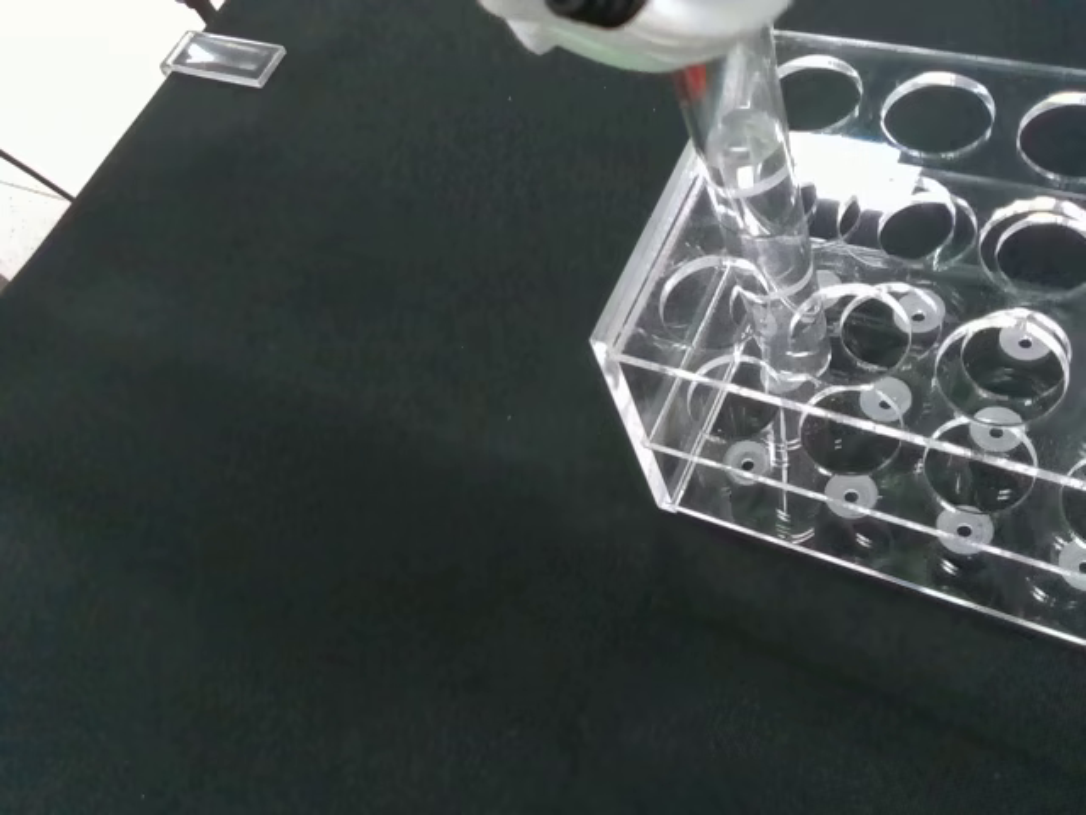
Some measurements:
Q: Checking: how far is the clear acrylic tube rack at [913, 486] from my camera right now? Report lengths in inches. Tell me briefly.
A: 9.1 in from the camera.
